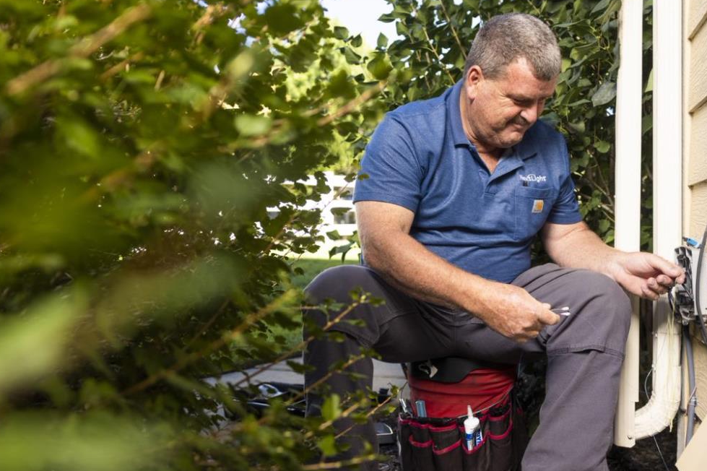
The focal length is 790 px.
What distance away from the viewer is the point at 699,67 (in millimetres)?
2167

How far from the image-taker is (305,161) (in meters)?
1.12

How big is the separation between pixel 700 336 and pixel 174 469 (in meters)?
1.71

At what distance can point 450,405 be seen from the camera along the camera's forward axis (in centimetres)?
232

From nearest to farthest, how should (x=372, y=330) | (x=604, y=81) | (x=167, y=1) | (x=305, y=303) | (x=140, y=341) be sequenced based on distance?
1. (x=167, y=1)
2. (x=140, y=341)
3. (x=305, y=303)
4. (x=372, y=330)
5. (x=604, y=81)

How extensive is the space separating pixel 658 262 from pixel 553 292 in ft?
0.95

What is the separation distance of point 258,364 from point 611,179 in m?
1.90

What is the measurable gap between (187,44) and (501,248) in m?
1.66

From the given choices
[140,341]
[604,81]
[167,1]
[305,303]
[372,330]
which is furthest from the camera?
[604,81]

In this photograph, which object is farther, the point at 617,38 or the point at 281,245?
the point at 617,38

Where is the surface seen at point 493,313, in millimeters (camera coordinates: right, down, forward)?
(341, 191, 1902)

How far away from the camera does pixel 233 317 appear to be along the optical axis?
1105 millimetres

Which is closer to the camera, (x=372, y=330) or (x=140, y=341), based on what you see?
(x=140, y=341)

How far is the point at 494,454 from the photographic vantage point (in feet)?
7.55

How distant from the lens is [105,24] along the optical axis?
719 mm

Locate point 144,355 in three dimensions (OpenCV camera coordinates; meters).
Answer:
(-0.24, 0.14, 0.91)

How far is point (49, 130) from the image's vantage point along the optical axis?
33.7 inches

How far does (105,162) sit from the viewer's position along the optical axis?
57cm

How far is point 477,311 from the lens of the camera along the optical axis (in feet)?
6.33

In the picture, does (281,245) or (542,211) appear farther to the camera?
(542,211)

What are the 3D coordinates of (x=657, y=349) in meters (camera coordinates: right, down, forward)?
(0.89, 0.34, 2.29)

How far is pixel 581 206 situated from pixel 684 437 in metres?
0.82

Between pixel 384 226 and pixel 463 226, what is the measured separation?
0.33 meters
